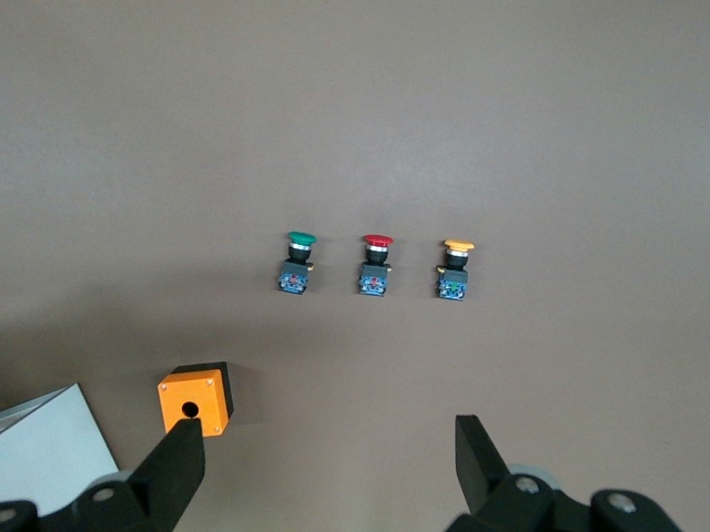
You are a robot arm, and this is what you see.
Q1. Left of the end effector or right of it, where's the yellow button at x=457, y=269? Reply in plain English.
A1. In the photo, the yellow button at x=457, y=269 is found to the right of the gripper.

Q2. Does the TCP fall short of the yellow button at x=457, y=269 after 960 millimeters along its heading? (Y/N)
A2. N

